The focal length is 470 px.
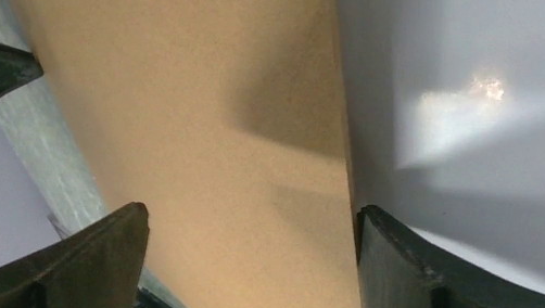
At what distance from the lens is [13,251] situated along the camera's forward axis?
67.6 centimetres

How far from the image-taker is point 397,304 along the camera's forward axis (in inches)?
3.81

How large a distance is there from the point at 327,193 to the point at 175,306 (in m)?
0.341

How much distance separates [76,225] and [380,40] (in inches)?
22.26

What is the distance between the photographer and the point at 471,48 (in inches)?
4.43

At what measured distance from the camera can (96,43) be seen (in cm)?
25.0

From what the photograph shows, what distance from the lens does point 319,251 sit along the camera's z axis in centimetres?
19.3

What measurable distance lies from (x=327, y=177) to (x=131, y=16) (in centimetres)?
11.5

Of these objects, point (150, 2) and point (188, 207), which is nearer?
point (150, 2)

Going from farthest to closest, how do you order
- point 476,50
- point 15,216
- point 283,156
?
point 15,216 > point 283,156 > point 476,50

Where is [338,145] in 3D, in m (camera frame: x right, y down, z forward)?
(0.021, -0.003, 0.149)

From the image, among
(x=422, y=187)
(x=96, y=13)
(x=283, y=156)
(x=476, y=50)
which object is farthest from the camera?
(x=96, y=13)

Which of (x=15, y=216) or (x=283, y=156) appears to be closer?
(x=283, y=156)

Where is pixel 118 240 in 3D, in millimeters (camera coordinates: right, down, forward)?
(-38, 21, 117)

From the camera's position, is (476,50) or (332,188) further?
(332,188)

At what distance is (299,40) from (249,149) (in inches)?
2.54

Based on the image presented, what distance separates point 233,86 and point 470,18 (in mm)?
90

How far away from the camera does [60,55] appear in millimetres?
302

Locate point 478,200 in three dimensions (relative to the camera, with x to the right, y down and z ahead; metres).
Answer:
(0.059, 0.013, 0.135)

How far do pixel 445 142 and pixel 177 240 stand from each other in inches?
9.17

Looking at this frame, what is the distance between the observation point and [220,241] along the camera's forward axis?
268 millimetres

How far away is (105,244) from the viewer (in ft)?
0.353

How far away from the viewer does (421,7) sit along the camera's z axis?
11.6 centimetres
